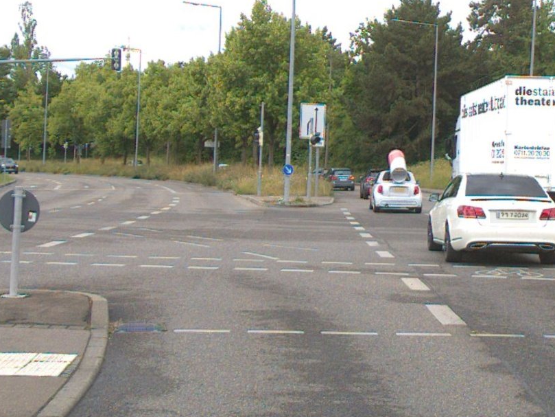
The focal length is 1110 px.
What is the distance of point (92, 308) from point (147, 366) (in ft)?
8.05

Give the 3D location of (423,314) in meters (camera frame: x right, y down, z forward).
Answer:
(1.51, 1.05, 11.39)

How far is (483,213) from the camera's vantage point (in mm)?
16951

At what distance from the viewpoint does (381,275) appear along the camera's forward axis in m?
15.7

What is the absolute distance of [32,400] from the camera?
7110 millimetres

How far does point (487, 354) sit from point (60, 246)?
493 inches

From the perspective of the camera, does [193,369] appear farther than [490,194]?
No

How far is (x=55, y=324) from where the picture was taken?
10261 millimetres

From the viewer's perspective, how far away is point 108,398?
24.2ft

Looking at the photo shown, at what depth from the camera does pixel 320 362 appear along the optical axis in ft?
28.7

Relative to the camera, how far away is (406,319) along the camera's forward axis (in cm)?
1111

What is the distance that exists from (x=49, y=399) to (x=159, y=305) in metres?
4.70

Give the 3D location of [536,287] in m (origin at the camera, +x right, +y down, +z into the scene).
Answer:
(3.32, 0.97, 14.07)

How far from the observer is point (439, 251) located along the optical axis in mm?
20687

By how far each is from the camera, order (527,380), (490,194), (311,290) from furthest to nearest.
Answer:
(490,194) > (311,290) > (527,380)

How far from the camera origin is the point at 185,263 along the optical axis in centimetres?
1719

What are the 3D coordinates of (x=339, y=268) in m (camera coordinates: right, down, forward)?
(0.94, 0.86, 16.50)

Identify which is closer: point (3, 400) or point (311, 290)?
point (3, 400)

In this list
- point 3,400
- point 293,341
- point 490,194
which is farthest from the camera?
point 490,194

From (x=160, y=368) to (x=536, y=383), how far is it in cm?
276

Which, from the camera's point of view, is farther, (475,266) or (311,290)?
(475,266)

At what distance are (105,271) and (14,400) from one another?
28.2ft

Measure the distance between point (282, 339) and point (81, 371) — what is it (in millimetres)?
2184
